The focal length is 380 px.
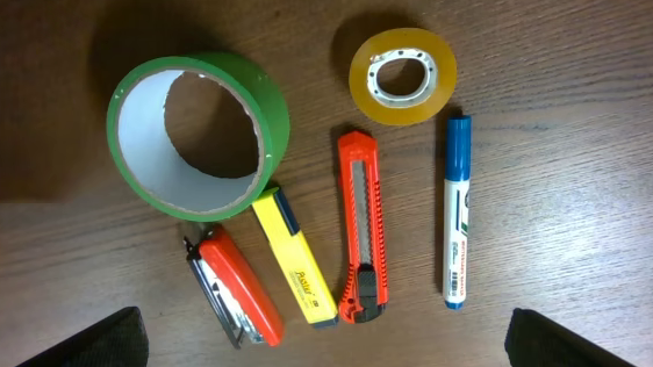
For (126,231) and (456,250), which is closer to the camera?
(456,250)

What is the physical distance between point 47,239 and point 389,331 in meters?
0.280

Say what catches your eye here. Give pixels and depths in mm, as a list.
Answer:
- small yellow tape roll (403, 76): 221 mm
- utility knife (360, 223): 255 mm
- marker (457, 213): 237 mm
- wide green tape roll (198, 137): 249 mm

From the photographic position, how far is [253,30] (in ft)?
0.724

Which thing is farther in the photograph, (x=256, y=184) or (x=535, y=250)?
(x=535, y=250)

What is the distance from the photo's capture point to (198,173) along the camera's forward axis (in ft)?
0.839

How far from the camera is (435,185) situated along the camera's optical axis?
24.7cm

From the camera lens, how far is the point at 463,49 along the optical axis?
214 mm

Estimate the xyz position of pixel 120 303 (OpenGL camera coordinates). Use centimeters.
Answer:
(-17.2, -10.0, -31.3)

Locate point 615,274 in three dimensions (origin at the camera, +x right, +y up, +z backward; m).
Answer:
(0.204, -0.064, -0.260)

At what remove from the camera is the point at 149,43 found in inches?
9.02

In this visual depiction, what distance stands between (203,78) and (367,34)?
0.103m

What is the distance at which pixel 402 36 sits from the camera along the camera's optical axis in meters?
0.198

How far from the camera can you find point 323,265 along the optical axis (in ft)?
0.917

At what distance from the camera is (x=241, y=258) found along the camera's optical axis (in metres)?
0.275

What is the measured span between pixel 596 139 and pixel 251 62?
0.215 metres

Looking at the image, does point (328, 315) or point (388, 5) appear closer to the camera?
point (388, 5)

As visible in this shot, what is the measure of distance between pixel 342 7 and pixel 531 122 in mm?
131
